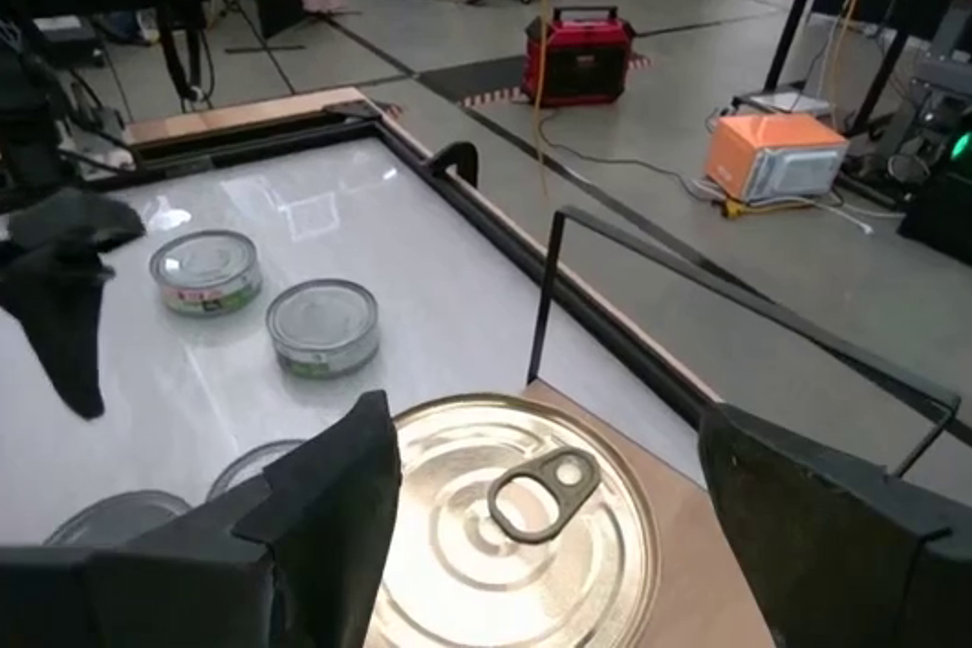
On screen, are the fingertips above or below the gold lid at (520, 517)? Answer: Above.
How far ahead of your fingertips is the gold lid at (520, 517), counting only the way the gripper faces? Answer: 2.7 cm.
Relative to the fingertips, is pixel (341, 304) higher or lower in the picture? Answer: Higher.
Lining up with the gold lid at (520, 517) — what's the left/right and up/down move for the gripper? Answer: 0.5 cm to the left, 4.3 cm down.
